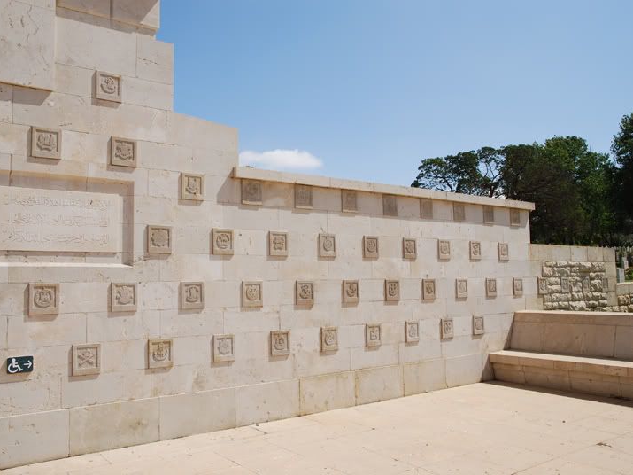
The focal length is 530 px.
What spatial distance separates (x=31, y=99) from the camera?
6.30 metres

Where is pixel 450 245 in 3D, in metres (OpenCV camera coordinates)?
(2.61, 0.15, 10.48)

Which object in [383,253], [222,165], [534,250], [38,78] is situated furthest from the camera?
[534,250]

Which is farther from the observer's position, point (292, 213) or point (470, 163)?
point (470, 163)

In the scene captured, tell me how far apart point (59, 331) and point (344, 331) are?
4333 millimetres

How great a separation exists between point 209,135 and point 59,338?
3.35 meters

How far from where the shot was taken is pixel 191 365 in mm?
7138

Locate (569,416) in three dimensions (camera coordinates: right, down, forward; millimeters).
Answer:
(3721, 2623, 7916)

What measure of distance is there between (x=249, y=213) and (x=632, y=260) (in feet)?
69.0

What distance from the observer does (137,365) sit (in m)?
6.72

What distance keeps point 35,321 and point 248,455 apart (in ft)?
9.52

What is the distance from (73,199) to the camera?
21.3 ft

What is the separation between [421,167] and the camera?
56464 millimetres

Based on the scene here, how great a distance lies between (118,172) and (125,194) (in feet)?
0.97

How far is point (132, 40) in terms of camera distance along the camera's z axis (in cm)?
714

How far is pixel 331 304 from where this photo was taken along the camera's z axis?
341 inches

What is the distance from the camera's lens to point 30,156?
20.4 feet

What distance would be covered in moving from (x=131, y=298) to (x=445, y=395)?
570cm

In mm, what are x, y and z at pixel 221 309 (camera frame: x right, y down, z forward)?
(-1334, 1016, 7474)

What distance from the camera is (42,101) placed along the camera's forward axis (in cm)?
636

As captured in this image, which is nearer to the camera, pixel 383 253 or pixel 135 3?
pixel 135 3

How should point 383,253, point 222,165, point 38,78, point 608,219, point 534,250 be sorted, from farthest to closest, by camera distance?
point 608,219 → point 534,250 → point 383,253 → point 222,165 → point 38,78

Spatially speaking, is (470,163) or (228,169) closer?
(228,169)
